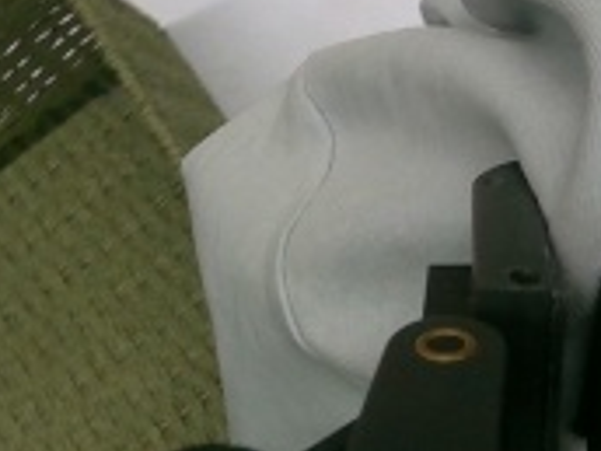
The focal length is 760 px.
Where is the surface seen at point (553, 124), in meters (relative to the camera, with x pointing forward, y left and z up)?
(0.098, -0.034, 0.014)

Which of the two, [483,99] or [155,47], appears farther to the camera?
[155,47]

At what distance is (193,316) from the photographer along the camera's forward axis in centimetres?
43.4

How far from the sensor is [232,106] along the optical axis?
444 mm

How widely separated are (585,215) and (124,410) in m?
0.39

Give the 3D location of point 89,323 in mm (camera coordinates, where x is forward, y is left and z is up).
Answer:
(446, 110, -52)

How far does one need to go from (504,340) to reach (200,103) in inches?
13.89

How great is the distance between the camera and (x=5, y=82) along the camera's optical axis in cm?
40.5

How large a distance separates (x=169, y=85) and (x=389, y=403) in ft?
1.07

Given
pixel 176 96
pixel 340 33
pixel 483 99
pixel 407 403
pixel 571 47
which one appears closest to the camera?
pixel 407 403

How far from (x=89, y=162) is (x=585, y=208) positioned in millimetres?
394

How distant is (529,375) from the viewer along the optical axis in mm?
80

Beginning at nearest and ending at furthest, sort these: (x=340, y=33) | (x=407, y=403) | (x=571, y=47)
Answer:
(x=407, y=403) < (x=571, y=47) < (x=340, y=33)

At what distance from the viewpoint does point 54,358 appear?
1.475 ft

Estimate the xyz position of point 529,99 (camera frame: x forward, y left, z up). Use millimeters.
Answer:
(106, -33, 18)

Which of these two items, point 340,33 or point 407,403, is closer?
point 407,403

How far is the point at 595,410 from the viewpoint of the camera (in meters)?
0.08

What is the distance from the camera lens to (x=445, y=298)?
87 mm

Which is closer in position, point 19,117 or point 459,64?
point 459,64

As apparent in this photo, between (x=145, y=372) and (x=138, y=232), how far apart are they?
0.07m

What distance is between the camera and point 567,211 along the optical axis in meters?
0.09

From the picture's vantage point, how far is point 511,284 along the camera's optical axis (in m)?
0.08

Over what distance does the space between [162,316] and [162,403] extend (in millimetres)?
46
